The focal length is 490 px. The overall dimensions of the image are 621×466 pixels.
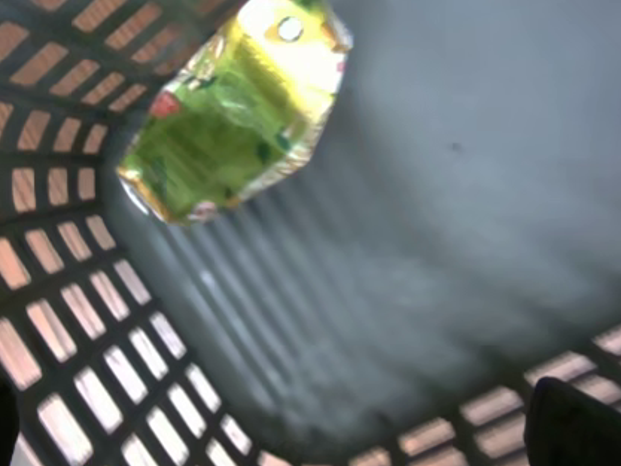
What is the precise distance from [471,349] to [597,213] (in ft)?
0.312

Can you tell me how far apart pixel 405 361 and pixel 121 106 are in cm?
20.7

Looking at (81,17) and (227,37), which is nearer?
(81,17)

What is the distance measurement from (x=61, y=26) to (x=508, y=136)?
0.212m

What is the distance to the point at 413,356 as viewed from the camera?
0.913 ft

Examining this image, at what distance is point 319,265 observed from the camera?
27.5 cm

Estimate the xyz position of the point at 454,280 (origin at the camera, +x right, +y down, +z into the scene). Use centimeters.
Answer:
(7.7, 2.6, 27.1)

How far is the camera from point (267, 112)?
23.0 centimetres

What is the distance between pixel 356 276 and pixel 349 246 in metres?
0.017

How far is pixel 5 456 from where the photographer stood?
0.087m

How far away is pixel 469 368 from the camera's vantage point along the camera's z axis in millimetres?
276

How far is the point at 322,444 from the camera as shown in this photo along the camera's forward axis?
0.288m

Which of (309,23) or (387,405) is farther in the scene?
(387,405)

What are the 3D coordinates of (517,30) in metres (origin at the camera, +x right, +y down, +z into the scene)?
(0.102, -0.100, 0.249)

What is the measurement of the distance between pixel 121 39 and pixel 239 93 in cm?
5.8

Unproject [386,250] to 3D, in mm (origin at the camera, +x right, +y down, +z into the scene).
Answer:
(41, 10, 271)

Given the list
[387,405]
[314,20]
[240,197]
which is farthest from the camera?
[387,405]

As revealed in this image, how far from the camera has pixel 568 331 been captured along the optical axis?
0.883 ft

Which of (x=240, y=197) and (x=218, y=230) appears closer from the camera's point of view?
(x=240, y=197)

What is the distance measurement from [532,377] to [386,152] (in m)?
0.144

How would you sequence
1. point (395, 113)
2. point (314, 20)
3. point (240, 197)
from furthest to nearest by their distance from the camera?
1. point (395, 113)
2. point (240, 197)
3. point (314, 20)

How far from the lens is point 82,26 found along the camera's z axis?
0.562ft

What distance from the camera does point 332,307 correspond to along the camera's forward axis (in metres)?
0.278
